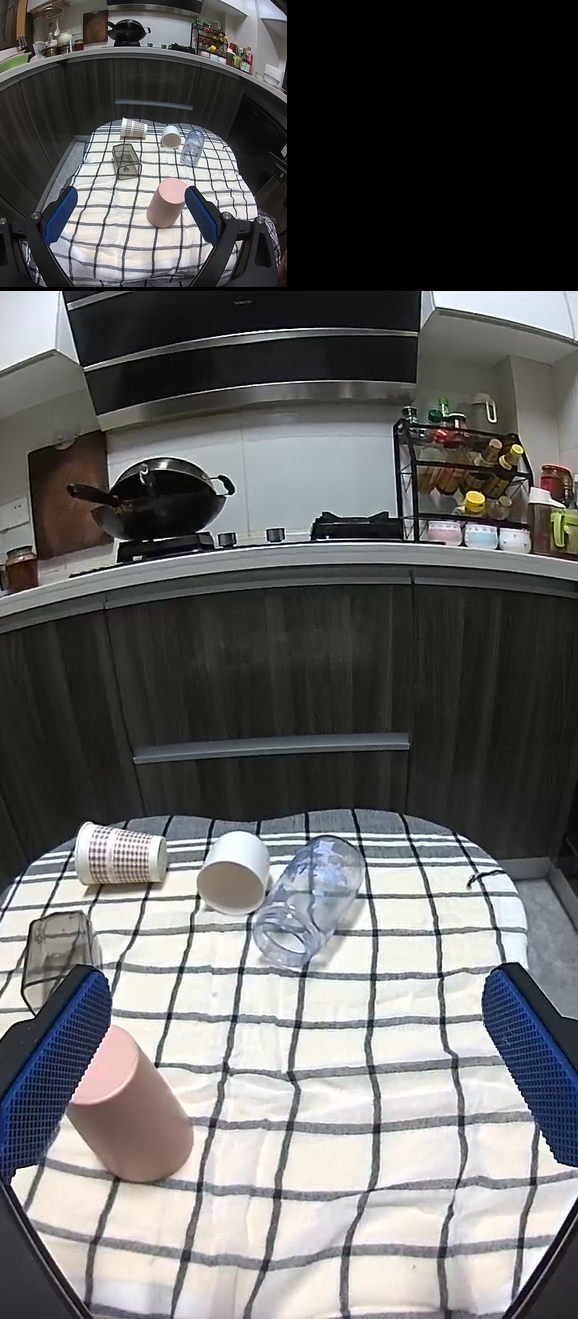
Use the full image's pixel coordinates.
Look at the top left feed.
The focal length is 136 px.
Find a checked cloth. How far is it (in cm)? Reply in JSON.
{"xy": [110, 209], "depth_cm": 30.1}
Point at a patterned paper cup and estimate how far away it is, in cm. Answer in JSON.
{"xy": [133, 130], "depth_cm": 48.3}
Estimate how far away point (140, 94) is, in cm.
90.9
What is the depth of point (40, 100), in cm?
63.4
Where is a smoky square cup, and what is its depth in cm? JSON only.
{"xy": [126, 161], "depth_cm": 34.9}
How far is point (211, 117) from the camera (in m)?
0.950
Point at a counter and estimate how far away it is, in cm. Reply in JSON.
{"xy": [133, 51], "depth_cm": 68.9}
